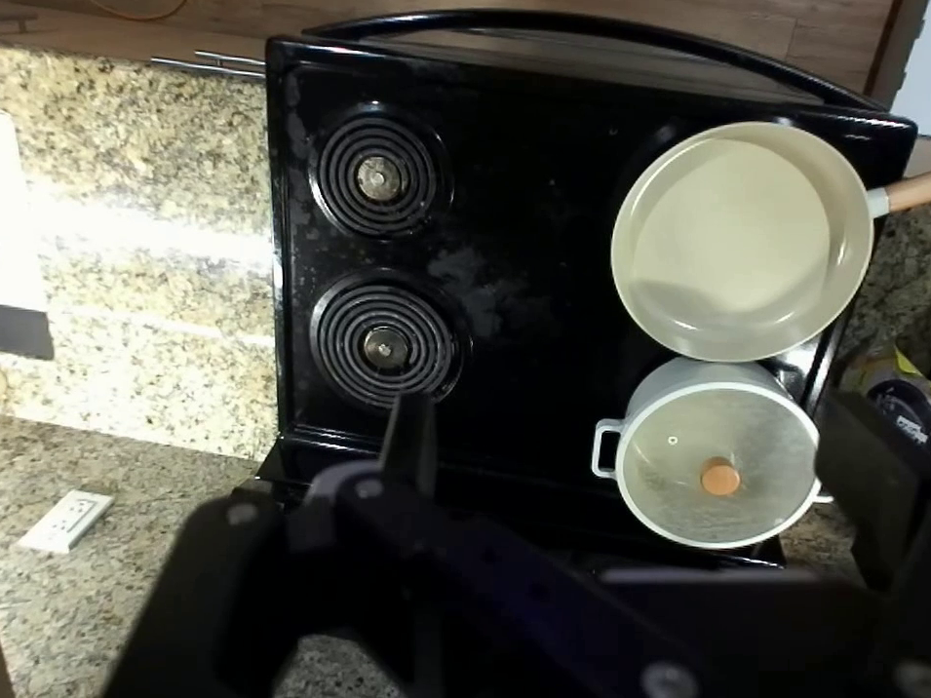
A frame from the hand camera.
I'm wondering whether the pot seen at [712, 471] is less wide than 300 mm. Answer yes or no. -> Yes
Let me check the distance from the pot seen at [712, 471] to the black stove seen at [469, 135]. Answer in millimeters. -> Roughly 498 mm
